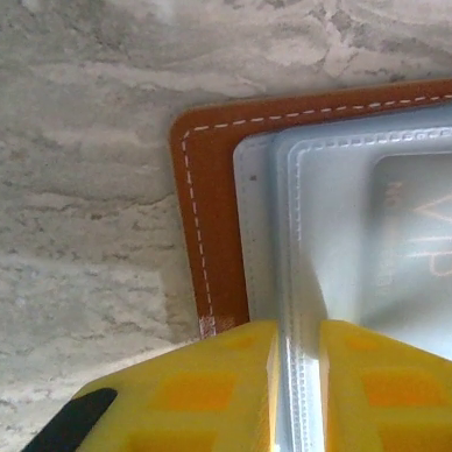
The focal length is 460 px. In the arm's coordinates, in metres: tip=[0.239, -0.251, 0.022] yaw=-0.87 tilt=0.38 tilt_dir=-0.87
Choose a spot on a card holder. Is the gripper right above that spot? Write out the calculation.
Card holder: at (210, 207)
Spot straight below the gripper: (297, 345)
Error right in the picture ~ -0.014 m
Error up in the picture ~ 0.031 m
Picture right, in the arm's axes = (cos(yaw), sin(yaw)) = (cos(-0.87), sin(-0.87)) = (0.645, -0.764)
Picture up, in the arm's axes = (-sin(yaw), cos(yaw)) = (0.764, 0.645)
Move = error right * picture right + error up * picture up = -0.014 * (0.645, -0.764) + 0.031 * (0.764, 0.645) = (0.015, 0.031) m
Target = tip + move = (0.239, -0.251) + (0.015, 0.031) = (0.254, -0.220) m
Distance to move = sqrt(0.015**2 + 0.031**2) = 0.034 m
Lined up (within 0.02 m)? 0.034 >= 0.02, so no
